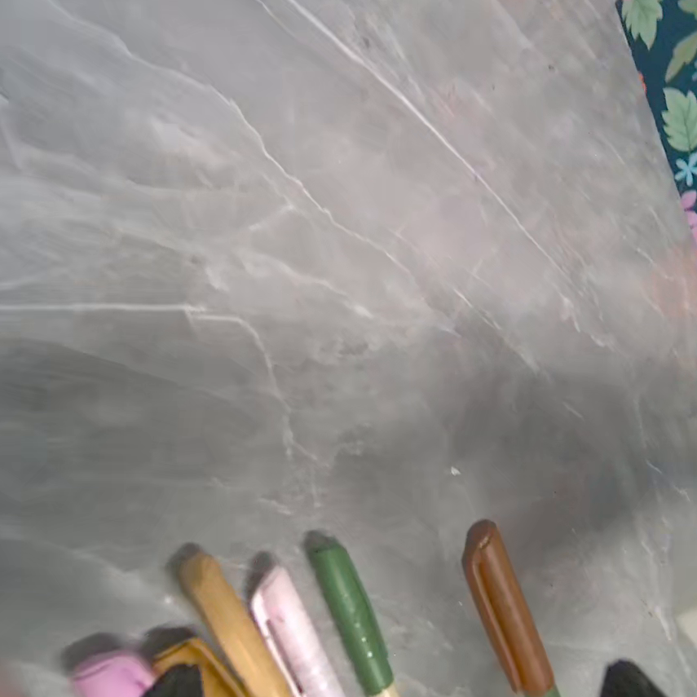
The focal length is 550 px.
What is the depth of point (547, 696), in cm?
18.8
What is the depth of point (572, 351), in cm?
39.1
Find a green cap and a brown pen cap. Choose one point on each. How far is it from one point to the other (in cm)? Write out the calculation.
Green cap: pixel (327, 555), depth ≈ 22.2 cm
Brown pen cap: pixel (490, 572), depth ≈ 18.0 cm
Difference across the image ≈ 6.0 cm
Depth difference = 22.2 - 18.0 = 4.2 cm
Straight-line distance = √(difference across the image² + depth difference²) = √(6.0² + 4.2²) = 7.3 cm
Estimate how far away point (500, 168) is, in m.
0.395
